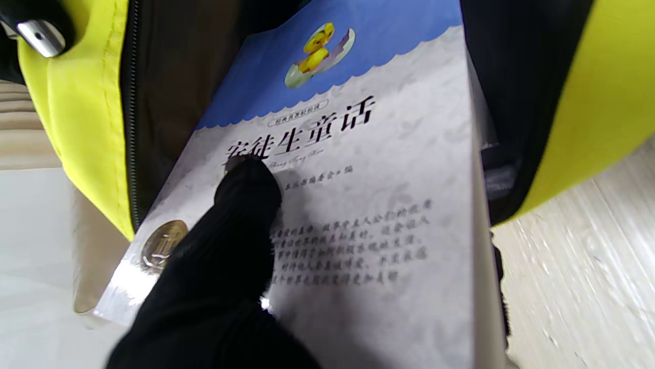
Where along the depth axis is pixel (20, 348), counting from the camera?
39.0 cm.
Is pixel (96, 230) more remote from the camera than pixel (514, 239)? (yes/no)
Yes.
What depth would a depth sensor at the camera report for pixel (599, 329)?
15.6 cm.
In this picture, how far from the camera is pixel (520, 235)?
18.8 cm.
